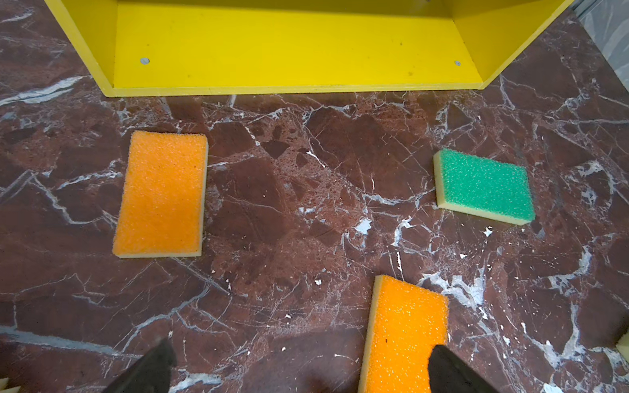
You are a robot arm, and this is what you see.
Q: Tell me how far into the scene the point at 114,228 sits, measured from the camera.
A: 23.9 cm.
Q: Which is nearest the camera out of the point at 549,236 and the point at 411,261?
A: The point at 411,261.
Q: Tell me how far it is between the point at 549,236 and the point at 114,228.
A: 49.5 cm.
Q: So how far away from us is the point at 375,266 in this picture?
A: 28.6 cm.
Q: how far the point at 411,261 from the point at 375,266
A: 4.3 cm.
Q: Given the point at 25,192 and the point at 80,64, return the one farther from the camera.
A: The point at 80,64.
